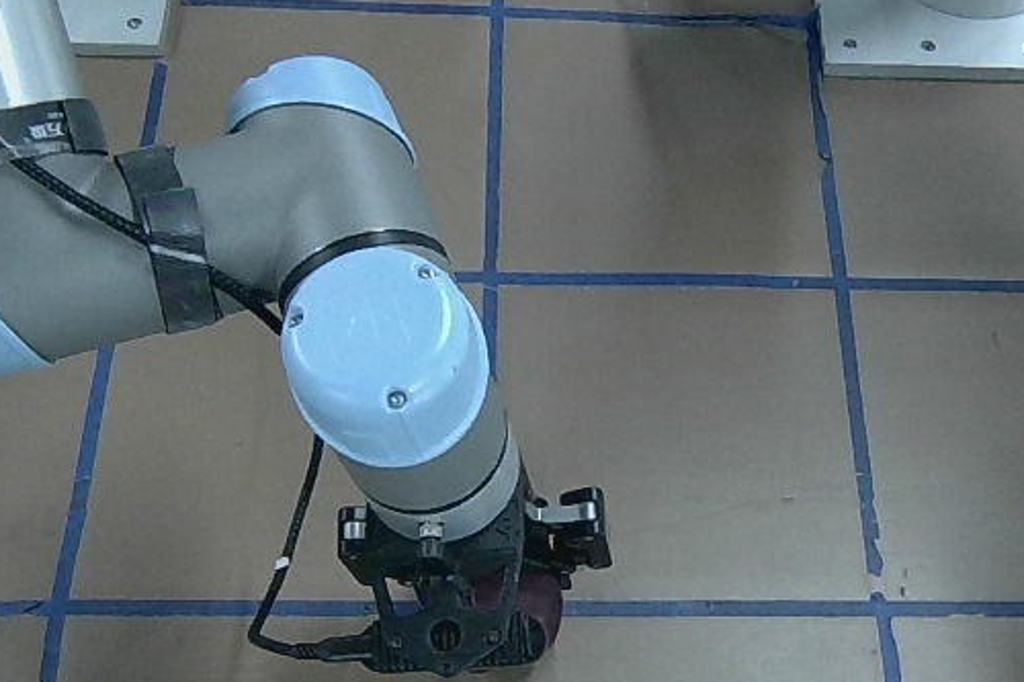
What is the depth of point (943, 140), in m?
1.05
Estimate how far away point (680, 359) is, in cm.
94.6
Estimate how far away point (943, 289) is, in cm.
98.7
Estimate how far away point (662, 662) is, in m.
0.84
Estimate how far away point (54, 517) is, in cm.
86.8
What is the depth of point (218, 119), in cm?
102.8
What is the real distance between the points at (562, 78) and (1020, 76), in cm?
34.9
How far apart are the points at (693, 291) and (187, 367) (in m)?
0.34
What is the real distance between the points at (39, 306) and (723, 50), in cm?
64.4
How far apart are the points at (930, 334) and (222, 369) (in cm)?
47.1
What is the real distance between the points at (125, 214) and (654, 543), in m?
0.41
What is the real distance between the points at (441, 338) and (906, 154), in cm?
59.8
